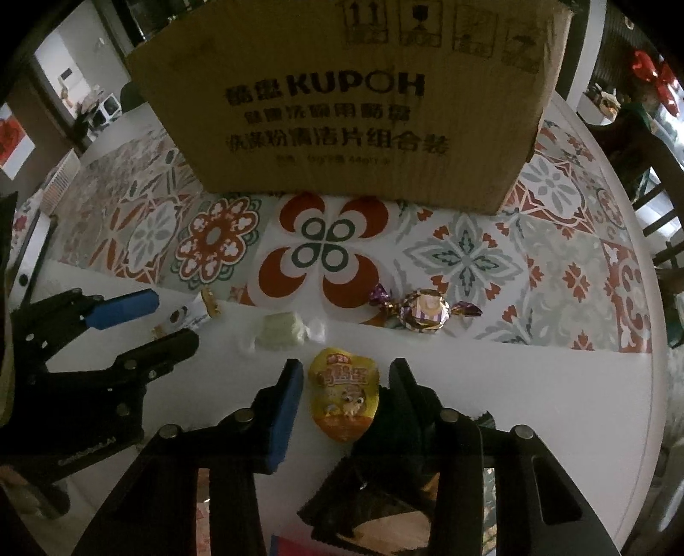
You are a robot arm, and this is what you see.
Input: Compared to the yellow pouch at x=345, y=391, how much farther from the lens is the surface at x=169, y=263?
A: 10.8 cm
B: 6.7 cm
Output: B: 6.7 cm
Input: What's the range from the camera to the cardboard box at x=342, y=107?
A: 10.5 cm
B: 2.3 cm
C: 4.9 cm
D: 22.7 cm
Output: A: 10.5 cm
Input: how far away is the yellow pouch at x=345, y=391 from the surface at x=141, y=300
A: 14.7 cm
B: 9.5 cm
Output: A: 14.7 cm
